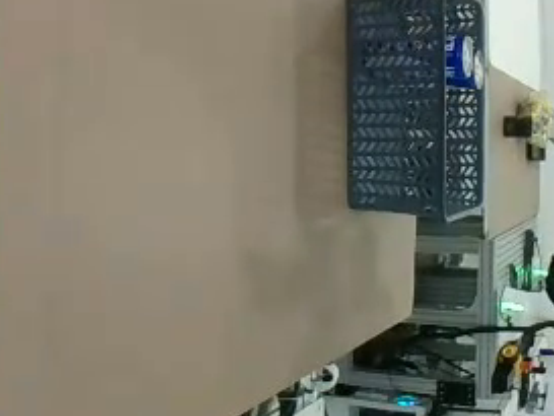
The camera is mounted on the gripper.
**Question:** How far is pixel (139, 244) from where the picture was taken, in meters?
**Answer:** 0.557 m.

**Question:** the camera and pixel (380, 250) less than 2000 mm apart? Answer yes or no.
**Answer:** Yes.

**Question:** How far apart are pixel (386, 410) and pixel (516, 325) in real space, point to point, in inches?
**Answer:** 29.6 in.

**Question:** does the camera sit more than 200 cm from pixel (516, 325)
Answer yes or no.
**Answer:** Yes.

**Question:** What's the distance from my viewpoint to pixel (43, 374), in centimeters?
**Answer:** 46.4 cm.

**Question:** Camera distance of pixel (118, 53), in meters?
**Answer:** 0.529 m.

